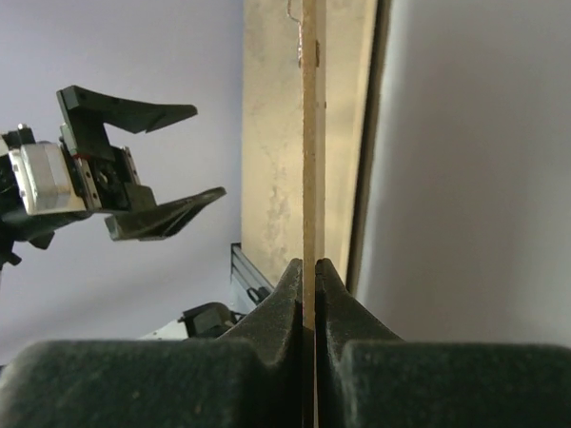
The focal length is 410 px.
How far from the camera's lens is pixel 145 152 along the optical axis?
2.634 ft

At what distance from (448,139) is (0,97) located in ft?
2.348

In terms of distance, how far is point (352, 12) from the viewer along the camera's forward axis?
1.412 ft

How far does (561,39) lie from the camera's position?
0.750 ft

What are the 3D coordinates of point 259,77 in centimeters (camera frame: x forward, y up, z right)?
(70.3, 22.9, -4.3)

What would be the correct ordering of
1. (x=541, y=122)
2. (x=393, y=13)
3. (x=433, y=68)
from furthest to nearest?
(x=393, y=13)
(x=433, y=68)
(x=541, y=122)

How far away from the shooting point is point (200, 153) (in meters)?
0.842

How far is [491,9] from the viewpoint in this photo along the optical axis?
27.2 cm

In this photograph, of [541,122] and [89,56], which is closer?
[541,122]

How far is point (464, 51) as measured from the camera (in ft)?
0.970

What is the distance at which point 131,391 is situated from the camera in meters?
0.032

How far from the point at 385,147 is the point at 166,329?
41.0cm

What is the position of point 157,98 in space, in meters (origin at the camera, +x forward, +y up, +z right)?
(0.787, 0.214, -0.236)

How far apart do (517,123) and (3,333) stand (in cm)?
91.0

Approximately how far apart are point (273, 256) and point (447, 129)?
1.406ft

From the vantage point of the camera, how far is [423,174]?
13.55 inches

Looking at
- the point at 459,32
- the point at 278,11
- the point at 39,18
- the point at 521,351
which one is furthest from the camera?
the point at 39,18

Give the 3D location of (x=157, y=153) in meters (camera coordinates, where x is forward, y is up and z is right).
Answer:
(0.812, 0.115, -0.243)

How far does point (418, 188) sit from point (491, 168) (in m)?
0.079

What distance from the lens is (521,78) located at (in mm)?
254

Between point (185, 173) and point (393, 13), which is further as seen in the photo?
point (185, 173)
